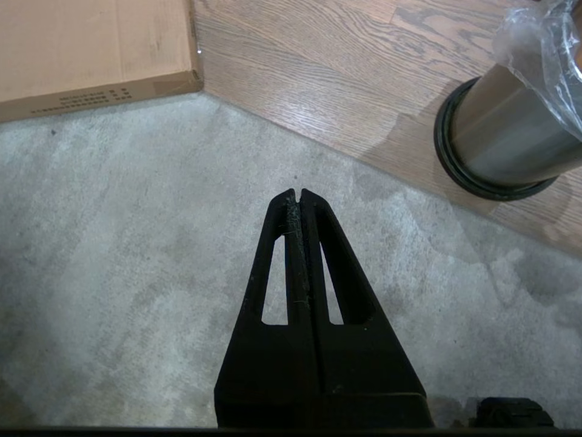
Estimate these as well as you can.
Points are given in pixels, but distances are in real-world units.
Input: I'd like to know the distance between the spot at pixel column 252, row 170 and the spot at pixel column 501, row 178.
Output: 16.7 inches
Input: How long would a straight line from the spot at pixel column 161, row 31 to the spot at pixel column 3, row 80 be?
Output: 11.4 inches
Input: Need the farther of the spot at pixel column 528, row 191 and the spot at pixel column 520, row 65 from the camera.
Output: the spot at pixel column 528, row 191
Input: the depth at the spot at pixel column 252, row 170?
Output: 28.6 inches
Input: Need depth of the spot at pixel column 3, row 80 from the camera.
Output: 26.1 inches
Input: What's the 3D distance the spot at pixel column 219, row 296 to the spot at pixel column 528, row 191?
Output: 22.4 inches
